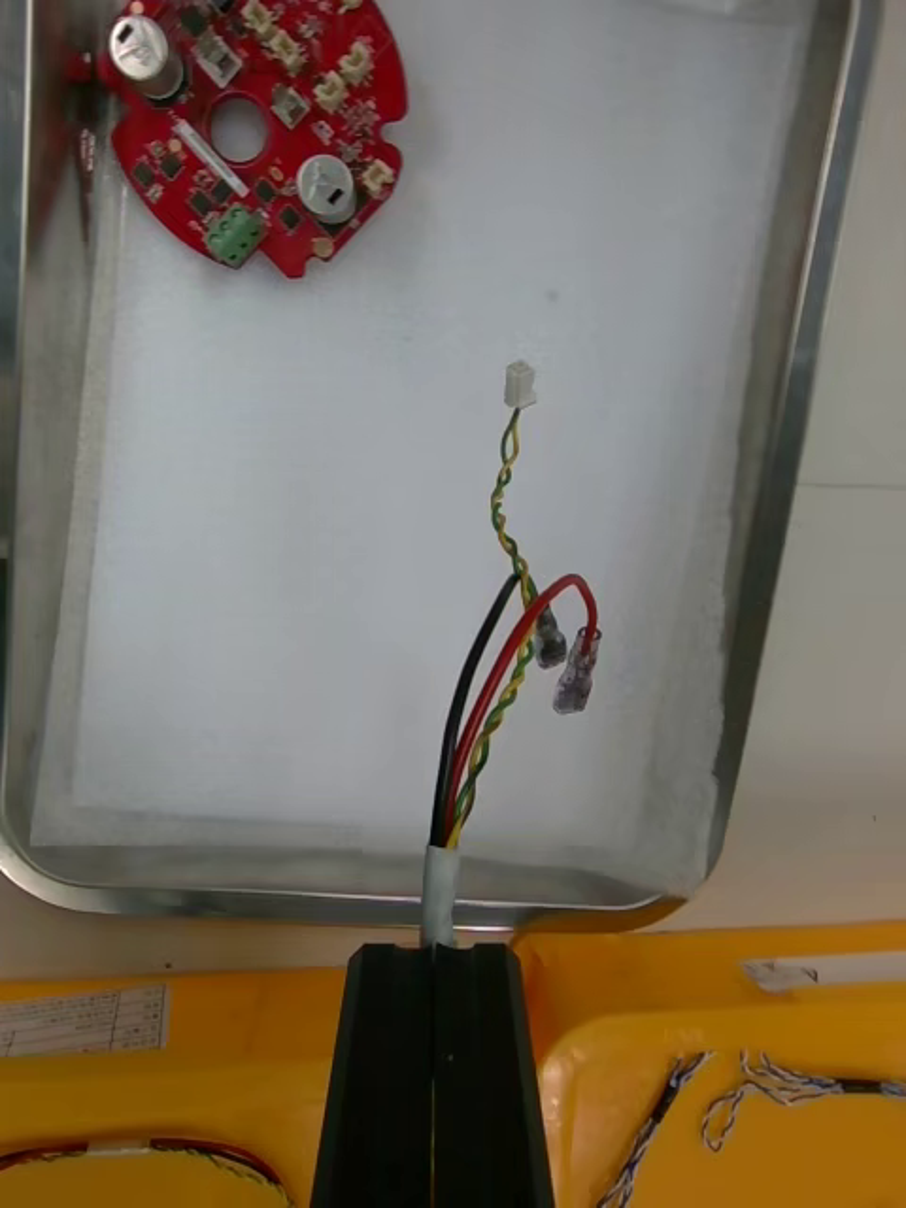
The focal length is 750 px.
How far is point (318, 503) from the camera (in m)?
0.257
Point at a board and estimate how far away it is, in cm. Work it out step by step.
Location: (248, 134)
Opposite edges: (114, 138), (384, 138)
Size in the image = 384 − 114 = 270 px
Physical size ≈ 8.4 cm
Distance = focal length × physical size ÷ size in the image = 750 × 8.4 ÷ 270 = 23.3 cm
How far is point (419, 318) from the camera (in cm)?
25.1
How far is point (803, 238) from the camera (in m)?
0.242
